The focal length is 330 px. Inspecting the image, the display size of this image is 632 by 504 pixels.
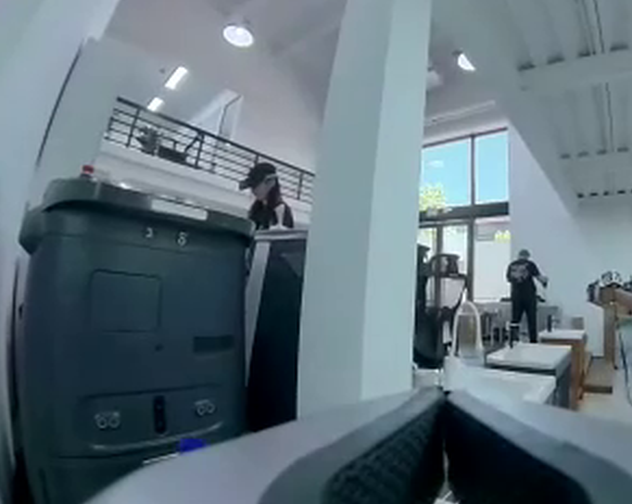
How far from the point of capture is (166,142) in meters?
5.58

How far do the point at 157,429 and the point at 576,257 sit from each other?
5.66 metres

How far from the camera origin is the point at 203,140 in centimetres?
591.0

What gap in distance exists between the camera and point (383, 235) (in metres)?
0.80

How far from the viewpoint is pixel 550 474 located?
52 mm

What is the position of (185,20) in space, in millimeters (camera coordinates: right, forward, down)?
(-2253, 4577, -3441)

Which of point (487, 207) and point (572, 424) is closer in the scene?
point (572, 424)

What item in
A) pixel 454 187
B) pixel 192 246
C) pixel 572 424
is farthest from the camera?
pixel 454 187

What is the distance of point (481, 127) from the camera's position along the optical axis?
5.49 meters

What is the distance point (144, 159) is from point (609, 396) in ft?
23.89

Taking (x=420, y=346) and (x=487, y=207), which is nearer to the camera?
(x=420, y=346)

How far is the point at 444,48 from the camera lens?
4.09 meters

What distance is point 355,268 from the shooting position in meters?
0.79

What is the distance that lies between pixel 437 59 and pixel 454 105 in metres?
1.34

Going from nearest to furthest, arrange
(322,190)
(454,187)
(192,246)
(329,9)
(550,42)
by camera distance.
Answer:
1. (192,246)
2. (322,190)
3. (550,42)
4. (329,9)
5. (454,187)

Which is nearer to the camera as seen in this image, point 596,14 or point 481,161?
point 596,14

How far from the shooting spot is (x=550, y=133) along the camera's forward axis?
2622 mm

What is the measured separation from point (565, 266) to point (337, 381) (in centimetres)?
525.4

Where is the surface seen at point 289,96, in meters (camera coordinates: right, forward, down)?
(-0.661, 6.496, -3.131)

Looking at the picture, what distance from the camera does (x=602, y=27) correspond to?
1.24 meters

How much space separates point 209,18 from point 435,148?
4.93m

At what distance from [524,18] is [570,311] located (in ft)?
15.12

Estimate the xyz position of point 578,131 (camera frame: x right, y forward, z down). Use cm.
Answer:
(262.8, 248.5, -126.5)
